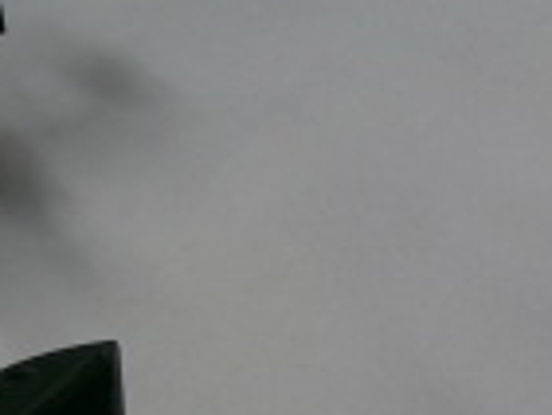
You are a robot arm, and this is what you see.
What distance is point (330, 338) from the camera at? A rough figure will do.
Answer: Approx. 10 in.
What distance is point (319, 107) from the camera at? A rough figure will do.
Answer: Approx. 14 in.
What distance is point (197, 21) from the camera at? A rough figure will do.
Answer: Approx. 17 in.
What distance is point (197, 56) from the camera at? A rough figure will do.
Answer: Approx. 16 in.
